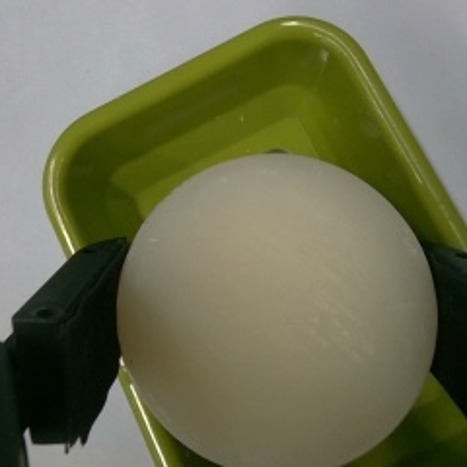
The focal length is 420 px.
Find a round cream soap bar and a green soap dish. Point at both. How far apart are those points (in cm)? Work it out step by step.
Round cream soap bar: pixel (277, 304), depth ≈ 7.2 cm
Green soap dish: pixel (283, 92), depth ≈ 12.6 cm
Difference in the image plane ≈ 5.5 cm
Depth difference = 12.6 - 7.2 = 5.4 cm
Total distance = √(difference in the image plane² + depth difference²) = √(5.5² + 5.4²) = 7.7 cm
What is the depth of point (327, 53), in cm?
10.9
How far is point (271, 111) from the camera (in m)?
0.130
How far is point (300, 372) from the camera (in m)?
0.071
